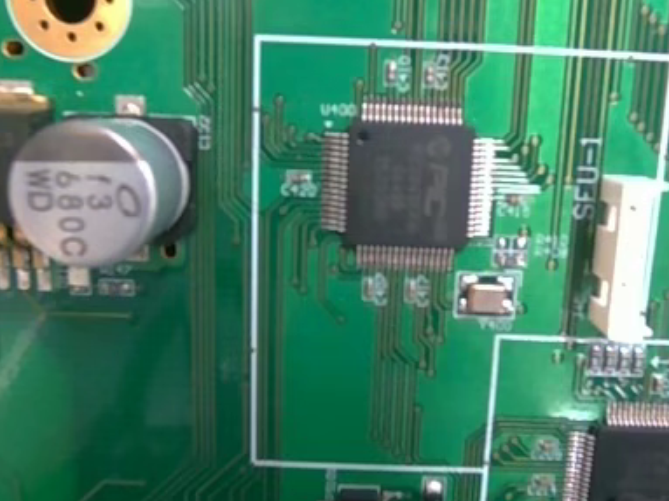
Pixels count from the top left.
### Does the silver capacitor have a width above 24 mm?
nope

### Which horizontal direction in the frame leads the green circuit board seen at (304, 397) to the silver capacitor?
left

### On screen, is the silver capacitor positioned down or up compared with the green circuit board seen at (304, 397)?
up

